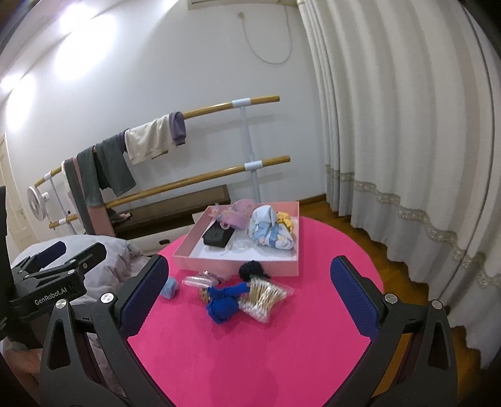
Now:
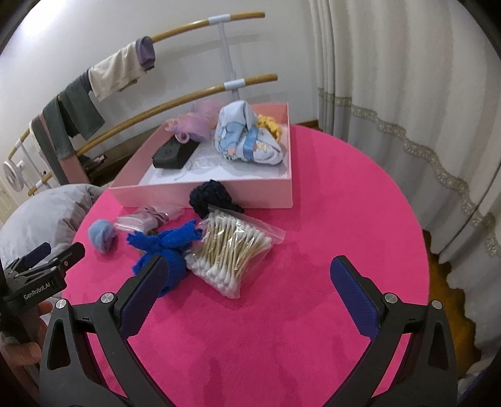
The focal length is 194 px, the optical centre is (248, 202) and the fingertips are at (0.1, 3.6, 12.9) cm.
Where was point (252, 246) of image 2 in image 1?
[276, 296]
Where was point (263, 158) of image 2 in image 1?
[281, 246]
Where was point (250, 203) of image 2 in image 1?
[274, 273]
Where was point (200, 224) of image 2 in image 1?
[247, 284]
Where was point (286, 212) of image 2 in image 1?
[295, 278]
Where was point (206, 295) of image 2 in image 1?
[248, 323]
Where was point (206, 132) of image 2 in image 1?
[243, 225]
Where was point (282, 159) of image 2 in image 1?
[293, 246]
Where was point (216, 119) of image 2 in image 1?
[249, 215]
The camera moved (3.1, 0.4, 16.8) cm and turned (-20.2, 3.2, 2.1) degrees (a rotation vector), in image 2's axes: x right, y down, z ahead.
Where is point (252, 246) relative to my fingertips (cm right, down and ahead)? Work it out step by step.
Match in image 1: (276, 296)
Lens distortion: too large to triangulate
Estimated depth ≈ 18.6 cm
Right of the camera = (x − centre x) × depth ÷ focal length = (252 − 248) × 18.6 ÷ 194 = 0.4 cm
Down from the camera = (y − centre y) × depth ÷ focal length = (246 − 202) × 18.6 ÷ 194 = 4.2 cm
From the fingertips = (right, down, depth) − fingertips = (0.4, 4.2, 18.6) − (0.1, 3.6, 12.9) = (0.3, 0.6, 5.7) cm
Would the fingertips close on that exact spot? no
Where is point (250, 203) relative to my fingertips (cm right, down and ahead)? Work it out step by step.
Match in image 1: (274, 273)
Lens distortion: too large to triangulate
Estimated depth ≈ 23.1 cm
Right of the camera = (x − centre x) × depth ÷ focal length = (250 − 248) × 23.1 ÷ 194 = 0.2 cm
Down from the camera = (y − centre y) × depth ÷ focal length = (203 − 202) × 23.1 ÷ 194 = 0.1 cm
From the fingertips = (right, down, depth) − fingertips = (0.2, 0.1, 23.1) − (0.1, 3.6, 12.9) = (0.1, -3.5, 10.2) cm
Would the fingertips close on that exact spot? no
